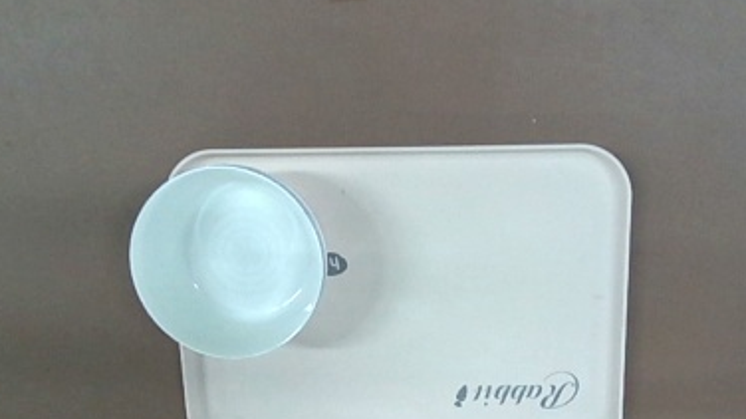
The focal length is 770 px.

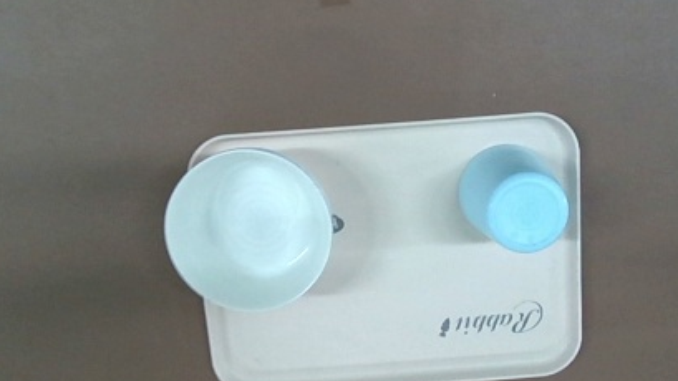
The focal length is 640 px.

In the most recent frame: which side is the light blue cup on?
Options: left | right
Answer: right
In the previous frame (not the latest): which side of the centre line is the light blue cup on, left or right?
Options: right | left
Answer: left
